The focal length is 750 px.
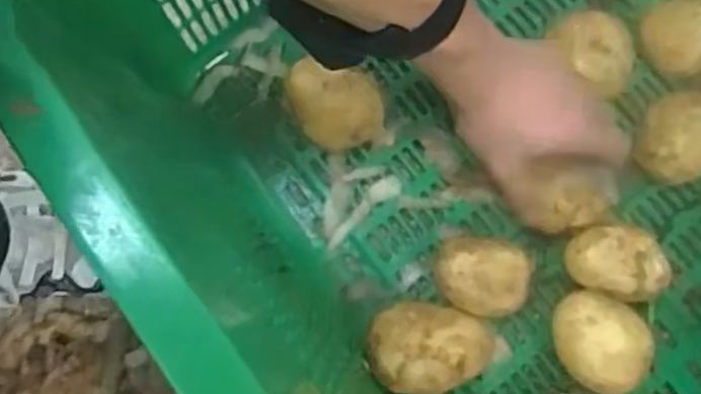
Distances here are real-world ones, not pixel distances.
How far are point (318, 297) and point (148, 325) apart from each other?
30.8 cm

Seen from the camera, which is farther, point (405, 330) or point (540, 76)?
point (405, 330)

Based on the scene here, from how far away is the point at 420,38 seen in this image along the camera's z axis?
0.387 metres

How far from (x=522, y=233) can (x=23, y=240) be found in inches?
14.87

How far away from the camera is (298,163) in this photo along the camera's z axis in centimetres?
61.3

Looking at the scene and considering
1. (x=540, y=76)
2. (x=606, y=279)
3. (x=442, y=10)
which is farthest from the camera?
(x=606, y=279)

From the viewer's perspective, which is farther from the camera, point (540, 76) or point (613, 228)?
point (613, 228)

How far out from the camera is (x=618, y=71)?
561 mm

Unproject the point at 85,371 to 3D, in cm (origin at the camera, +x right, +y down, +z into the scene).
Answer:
(-19.7, 12.8, 56.9)

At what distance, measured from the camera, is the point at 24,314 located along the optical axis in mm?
625

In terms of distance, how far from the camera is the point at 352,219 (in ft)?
1.988

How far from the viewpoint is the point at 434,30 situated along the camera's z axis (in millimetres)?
387

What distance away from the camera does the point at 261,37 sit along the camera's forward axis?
2.096ft

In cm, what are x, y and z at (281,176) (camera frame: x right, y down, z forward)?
(-5.7, -1.8, 61.2)

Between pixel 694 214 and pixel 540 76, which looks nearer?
pixel 540 76

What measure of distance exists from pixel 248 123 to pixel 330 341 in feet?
0.628

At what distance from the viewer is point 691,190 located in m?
0.607

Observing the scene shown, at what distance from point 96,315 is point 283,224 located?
16.9cm

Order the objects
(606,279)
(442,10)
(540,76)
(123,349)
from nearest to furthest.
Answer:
(442,10)
(540,76)
(606,279)
(123,349)

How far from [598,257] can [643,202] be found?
0.097 meters

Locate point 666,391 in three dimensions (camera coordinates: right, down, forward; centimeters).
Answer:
(23.9, 14.5, 58.9)

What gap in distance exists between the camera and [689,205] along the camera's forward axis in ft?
1.984

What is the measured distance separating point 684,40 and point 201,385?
468 millimetres
